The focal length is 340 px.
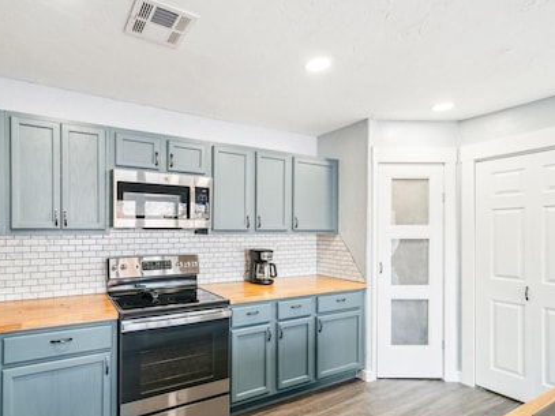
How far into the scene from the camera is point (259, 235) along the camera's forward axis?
11.7 ft

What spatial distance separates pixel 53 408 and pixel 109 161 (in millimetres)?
1644

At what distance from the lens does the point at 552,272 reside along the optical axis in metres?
3.06

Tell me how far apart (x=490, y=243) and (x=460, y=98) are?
131 cm

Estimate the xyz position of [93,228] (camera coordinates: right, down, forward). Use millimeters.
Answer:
(-1326, 147, 2250)

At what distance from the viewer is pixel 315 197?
367 cm

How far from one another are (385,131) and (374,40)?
5.21 ft

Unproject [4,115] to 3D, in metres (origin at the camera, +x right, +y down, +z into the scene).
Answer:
(-1.75, -0.60, 1.98)

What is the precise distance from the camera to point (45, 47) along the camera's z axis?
191 cm

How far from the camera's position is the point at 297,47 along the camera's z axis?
2140 millimetres

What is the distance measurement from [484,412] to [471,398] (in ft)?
0.74

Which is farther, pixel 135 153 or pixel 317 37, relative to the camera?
pixel 135 153

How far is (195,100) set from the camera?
9.36ft

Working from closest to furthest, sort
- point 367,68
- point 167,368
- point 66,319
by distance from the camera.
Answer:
point 66,319 → point 167,368 → point 367,68

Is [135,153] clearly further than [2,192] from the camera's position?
Yes

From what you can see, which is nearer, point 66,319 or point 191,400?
point 66,319

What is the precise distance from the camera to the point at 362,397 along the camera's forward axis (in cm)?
301

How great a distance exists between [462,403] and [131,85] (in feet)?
12.3

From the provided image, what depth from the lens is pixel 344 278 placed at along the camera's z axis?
370 centimetres

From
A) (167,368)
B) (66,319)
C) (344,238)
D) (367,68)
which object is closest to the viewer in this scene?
(66,319)

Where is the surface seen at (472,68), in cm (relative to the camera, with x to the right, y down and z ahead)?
(124, -90, 258)

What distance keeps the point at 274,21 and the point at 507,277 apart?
293cm

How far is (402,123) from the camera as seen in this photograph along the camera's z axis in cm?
365
